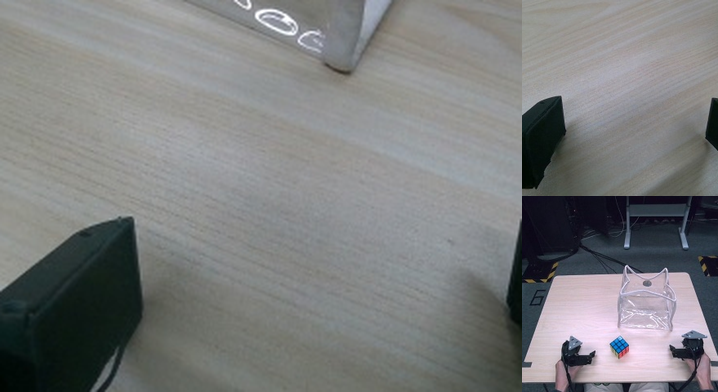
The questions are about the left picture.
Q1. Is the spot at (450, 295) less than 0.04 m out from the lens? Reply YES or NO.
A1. NO.

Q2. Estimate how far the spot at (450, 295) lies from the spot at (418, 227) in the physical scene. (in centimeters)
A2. 1.9 cm.

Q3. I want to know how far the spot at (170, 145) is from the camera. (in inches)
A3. 4.8 in.

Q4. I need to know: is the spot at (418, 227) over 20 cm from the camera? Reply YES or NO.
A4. NO.

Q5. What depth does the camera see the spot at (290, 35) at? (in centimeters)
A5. 14.2 cm.

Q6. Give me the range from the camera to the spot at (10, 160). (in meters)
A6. 0.123 m.

